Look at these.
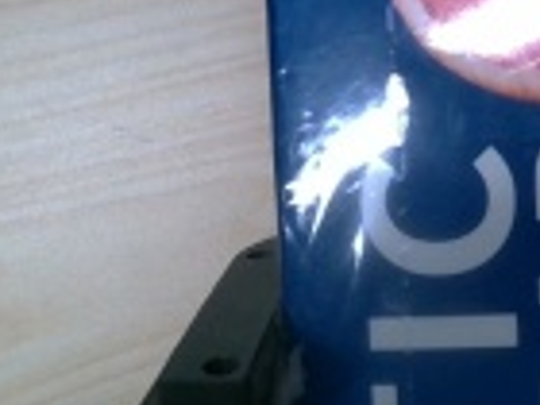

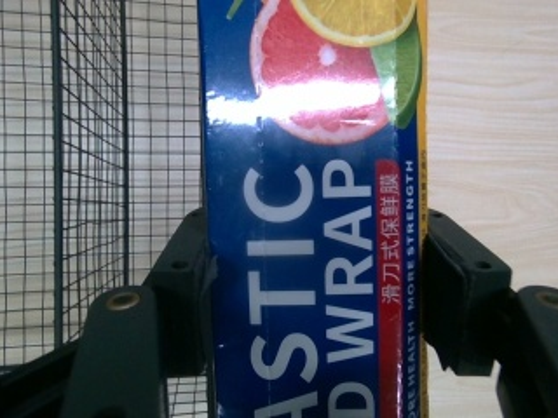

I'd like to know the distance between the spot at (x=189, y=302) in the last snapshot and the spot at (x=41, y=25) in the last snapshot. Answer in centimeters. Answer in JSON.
{"value_cm": 33.7}

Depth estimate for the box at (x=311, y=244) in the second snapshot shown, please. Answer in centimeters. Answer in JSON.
{"value_cm": 8.0}

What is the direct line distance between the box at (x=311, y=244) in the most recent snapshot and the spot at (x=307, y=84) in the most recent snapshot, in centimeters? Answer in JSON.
{"value_cm": 3.4}

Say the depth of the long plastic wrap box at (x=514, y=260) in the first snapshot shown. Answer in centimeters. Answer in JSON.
{"value_cm": 7.7}

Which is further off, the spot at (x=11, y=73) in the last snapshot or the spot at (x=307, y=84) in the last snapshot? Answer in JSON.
{"value": "spot at (x=11, y=73) in the last snapshot"}

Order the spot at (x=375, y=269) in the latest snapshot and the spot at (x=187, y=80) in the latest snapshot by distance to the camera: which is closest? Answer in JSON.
{"value": "spot at (x=375, y=269) in the latest snapshot"}

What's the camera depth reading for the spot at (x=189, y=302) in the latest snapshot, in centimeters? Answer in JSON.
{"value_cm": 7.2}

